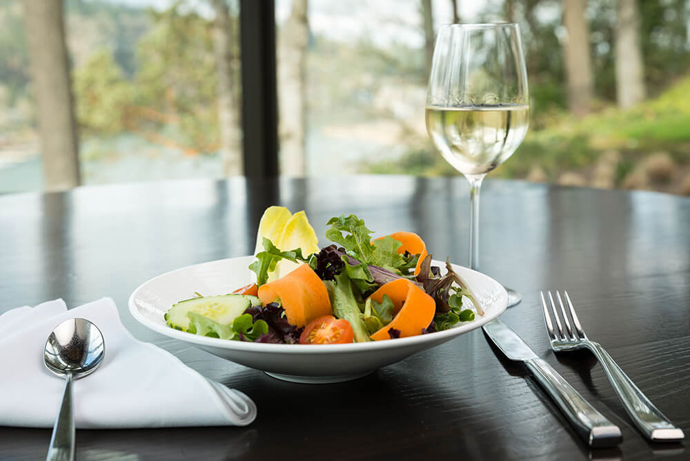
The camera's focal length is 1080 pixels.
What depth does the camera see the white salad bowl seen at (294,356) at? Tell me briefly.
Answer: I'd say 65.3 cm.
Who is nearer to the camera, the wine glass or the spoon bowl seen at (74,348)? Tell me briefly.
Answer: That would be the spoon bowl.
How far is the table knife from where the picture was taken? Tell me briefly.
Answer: Maybe 68.6 cm.
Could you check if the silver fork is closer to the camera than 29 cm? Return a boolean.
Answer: false
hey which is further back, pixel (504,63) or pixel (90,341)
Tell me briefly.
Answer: Pixel (504,63) is more distant.
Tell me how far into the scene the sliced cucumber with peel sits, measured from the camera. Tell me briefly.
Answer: The depth is 70.8 cm.
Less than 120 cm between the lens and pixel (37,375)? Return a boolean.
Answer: true
